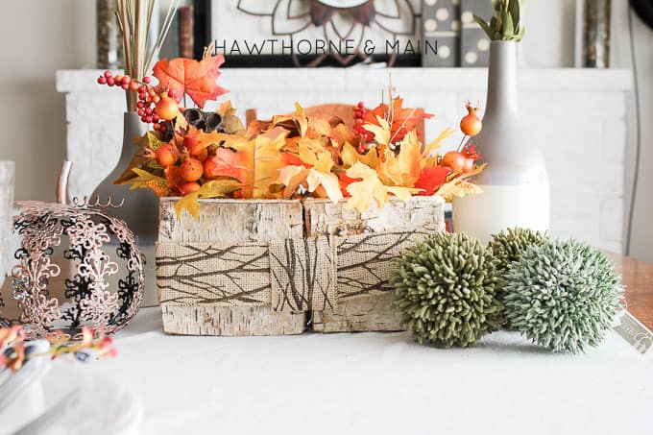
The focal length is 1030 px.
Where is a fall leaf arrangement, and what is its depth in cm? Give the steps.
Pixel: (285, 148)
Edges: (98, 82), (481, 168)
Size in pixels = √((481 - 98)² + (168 - 82)²) = 393 px
True size ≈ 42.8 cm
Distance from the camera = focal length × true size / size in pixels = 1030 × 42.8 / 393 = 112.2 cm
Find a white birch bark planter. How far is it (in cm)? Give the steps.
Pixel: (283, 266)
Edges: (157, 275), (442, 229)
Size in pixels = √((442 - 157)² + (275 - 229)²) = 289 px
True size ≈ 31.2 cm
Distance from the camera = focal length × true size / size in pixels = 1030 × 31.2 / 289 = 111.2 cm
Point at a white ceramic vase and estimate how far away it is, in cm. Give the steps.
Pixel: (505, 160)
Edges: (503, 228), (505, 41)
Size in pixels = √((505 - 503)² + (228 - 41)²) = 187 px
True size ≈ 21.7 cm
Distance from the camera = focal length × true size / size in pixels = 1030 × 21.7 / 187 = 119.5 cm
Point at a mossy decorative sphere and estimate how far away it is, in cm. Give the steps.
Pixel: (563, 295)
Edges: (505, 294), (622, 296)
Size in pixels = √((622 - 505)² + (296 - 294)²) = 117 px
True size ≈ 11.6 cm
Distance from the camera = focal length × true size / size in pixels = 1030 × 11.6 / 117 = 102.1 cm
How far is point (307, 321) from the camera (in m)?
1.141
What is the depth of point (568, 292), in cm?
101.3
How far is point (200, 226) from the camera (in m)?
1.114
